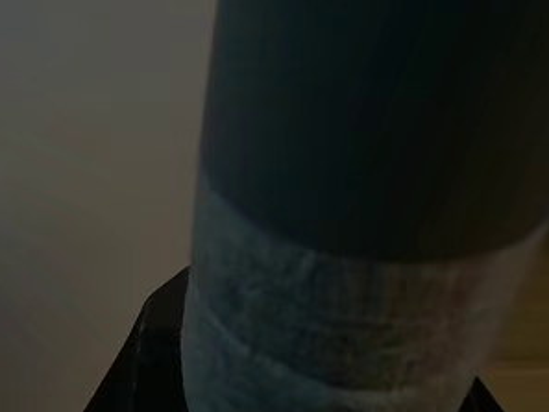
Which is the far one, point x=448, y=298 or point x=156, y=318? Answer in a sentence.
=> Looking at point x=448, y=298 and point x=156, y=318, the one further back is point x=156, y=318.
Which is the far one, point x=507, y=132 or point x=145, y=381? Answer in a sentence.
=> Looking at point x=507, y=132 and point x=145, y=381, the one further back is point x=145, y=381.
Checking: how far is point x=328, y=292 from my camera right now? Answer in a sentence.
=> From the lens, point x=328, y=292 is about 5.3 centimetres away.
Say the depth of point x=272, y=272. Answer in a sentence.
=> The estimated depth of point x=272, y=272 from the camera is 5.3 centimetres.
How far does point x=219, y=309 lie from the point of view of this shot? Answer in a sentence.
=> The camera is separated from point x=219, y=309 by 5.7 centimetres.
